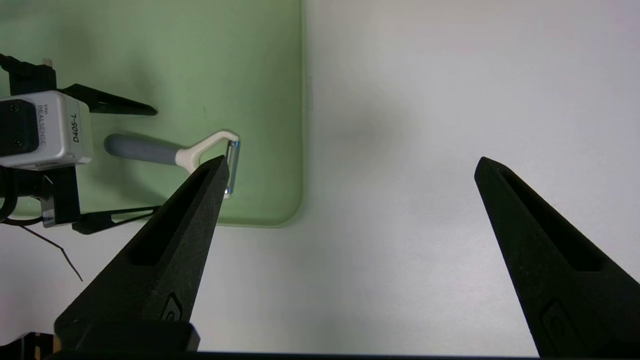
The camera is separated from the point at (180, 42) by 32.9 cm.
Along the camera's viewing axis, the point at (171, 111) is 33.4 cm out.
The camera sees the point at (549, 177) at a depth of 26.3 cm.
The photo places the point at (516, 126) at a depth of 26.7 cm.
